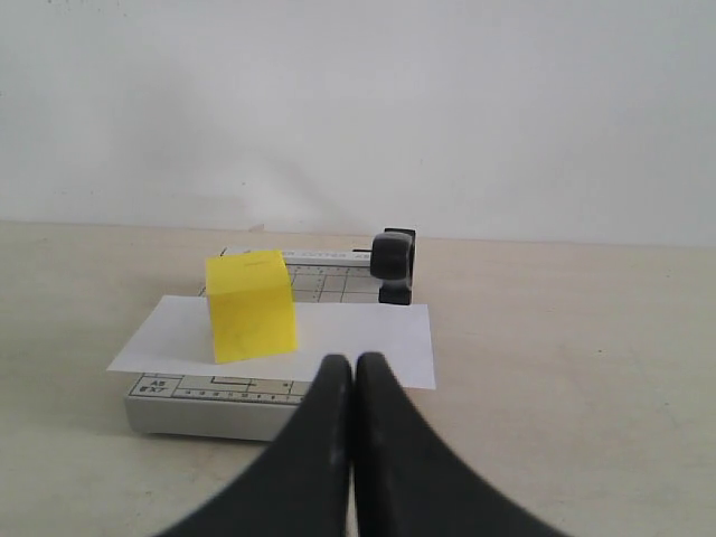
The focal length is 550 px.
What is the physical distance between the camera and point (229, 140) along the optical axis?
0.670m

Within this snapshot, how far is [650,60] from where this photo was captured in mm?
571

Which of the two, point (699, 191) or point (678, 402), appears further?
point (699, 191)

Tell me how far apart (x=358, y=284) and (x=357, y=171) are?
7.64 inches

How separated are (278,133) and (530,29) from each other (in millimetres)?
300

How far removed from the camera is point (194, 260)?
0.657 metres

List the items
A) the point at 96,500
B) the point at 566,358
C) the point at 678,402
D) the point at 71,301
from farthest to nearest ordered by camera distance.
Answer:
the point at 71,301 → the point at 566,358 → the point at 678,402 → the point at 96,500

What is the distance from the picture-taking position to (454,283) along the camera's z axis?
59.6cm

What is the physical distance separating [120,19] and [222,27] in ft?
0.384

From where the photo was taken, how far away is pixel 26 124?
695 millimetres

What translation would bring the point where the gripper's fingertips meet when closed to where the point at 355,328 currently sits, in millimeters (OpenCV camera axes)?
(0, 38, 337)

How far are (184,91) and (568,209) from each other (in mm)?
474

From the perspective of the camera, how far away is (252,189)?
0.697 meters

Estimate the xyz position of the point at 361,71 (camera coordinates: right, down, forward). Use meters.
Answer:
(0.006, -0.192, 0.612)

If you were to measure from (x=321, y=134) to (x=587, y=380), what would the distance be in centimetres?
38.8

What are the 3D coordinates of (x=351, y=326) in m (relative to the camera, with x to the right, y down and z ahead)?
(-0.004, 0.068, 0.460)

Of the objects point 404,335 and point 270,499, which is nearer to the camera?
point 270,499

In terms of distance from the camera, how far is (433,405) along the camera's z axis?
42.8cm

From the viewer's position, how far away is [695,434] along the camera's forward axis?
1.305ft

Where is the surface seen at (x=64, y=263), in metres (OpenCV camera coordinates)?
(-0.345, 0.022, 0.658)

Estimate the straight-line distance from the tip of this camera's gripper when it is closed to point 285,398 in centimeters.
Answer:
27.7

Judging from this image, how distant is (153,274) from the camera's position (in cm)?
62.8

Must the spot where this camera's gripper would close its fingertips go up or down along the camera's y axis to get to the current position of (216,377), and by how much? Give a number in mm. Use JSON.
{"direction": "down", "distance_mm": 65}

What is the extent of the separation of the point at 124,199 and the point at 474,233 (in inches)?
17.92

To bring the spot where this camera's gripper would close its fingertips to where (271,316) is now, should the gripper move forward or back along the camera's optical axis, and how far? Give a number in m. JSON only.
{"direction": "forward", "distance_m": 0.292}

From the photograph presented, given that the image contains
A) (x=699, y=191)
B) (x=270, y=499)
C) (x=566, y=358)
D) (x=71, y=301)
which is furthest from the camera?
(x=699, y=191)

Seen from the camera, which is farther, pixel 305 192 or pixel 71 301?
pixel 305 192
